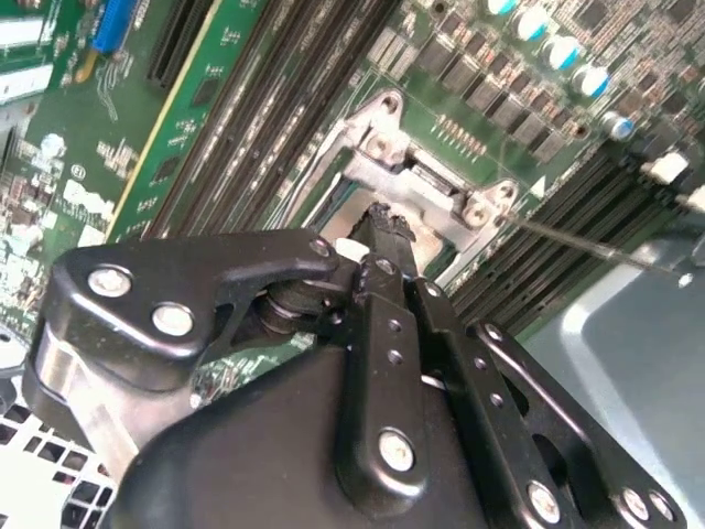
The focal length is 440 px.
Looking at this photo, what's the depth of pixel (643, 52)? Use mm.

About 140 mm.

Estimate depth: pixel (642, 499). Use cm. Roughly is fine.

About 8 cm.

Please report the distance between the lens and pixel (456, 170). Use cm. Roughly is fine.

About 16 cm.

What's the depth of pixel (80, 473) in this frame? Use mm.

About 241 mm.

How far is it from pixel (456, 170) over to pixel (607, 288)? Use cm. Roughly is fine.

About 9 cm.

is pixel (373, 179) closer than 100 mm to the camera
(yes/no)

No.

